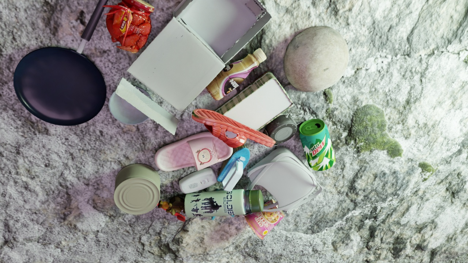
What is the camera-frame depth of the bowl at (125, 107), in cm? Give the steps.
Edges: (109, 98), (150, 98)
Real span parallel to the image plane ≈ 10.3 cm
Span in the image = 150 - 109 = 41 px
Focal length ≈ 340 px
Depth = focal length × real span / span in the image = 340 × 10.3 / 41 = 85.4 cm
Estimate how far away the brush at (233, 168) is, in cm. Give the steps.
Edges: (247, 148), (223, 189)
Real span parallel to the image plane ≈ 14.0 cm
Span in the image = √((247 - 223)² + (189 - 148)²) = 48 px
Depth = focal length × real span / span in the image = 340 × 14.0 / 48 = 99.2 cm
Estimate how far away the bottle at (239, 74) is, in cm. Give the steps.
Edges: (211, 96), (260, 48)
Real span parallel to the image plane ≈ 17.2 cm
Span in the image = √((260 - 211)² + (96 - 48)²) = 69 px
Depth = focal length × real span / span in the image = 340 × 17.2 / 69 = 84.8 cm
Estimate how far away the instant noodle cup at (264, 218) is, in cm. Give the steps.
Edges: (254, 232), (282, 211)
Real span parallel to the image plane ≈ 11.8 cm
Span in the image = √((282 - 254)² + (232 - 211)²) = 35 px
Depth = focal length × real span / span in the image = 340 × 11.8 / 35 = 114.6 cm
